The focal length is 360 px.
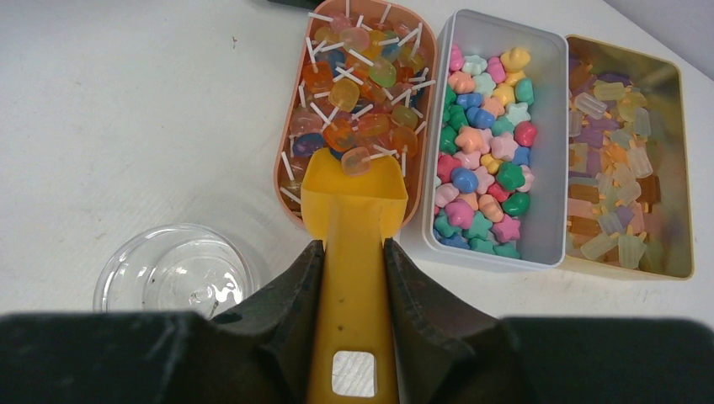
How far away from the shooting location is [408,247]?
0.890 ft

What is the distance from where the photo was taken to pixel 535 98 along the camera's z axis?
31.2 cm

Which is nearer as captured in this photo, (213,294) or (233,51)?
(213,294)

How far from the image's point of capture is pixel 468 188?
28.2cm

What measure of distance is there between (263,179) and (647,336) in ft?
0.887

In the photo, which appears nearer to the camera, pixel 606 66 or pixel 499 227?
pixel 499 227

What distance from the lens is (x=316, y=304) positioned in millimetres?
104

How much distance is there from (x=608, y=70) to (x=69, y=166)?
18.03 inches

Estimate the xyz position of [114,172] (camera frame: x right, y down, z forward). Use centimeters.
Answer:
(-17.9, -2.4, 26.5)

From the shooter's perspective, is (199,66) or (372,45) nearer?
(372,45)

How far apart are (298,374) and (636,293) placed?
35.1cm

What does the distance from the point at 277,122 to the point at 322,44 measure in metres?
0.070

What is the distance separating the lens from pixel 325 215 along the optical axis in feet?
0.539

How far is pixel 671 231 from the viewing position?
0.298 m

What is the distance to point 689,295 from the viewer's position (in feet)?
1.058

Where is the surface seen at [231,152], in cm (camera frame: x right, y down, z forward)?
(-9.8, -4.1, 28.2)

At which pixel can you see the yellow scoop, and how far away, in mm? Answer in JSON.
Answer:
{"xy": [354, 198], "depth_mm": 161}

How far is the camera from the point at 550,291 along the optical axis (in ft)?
0.988
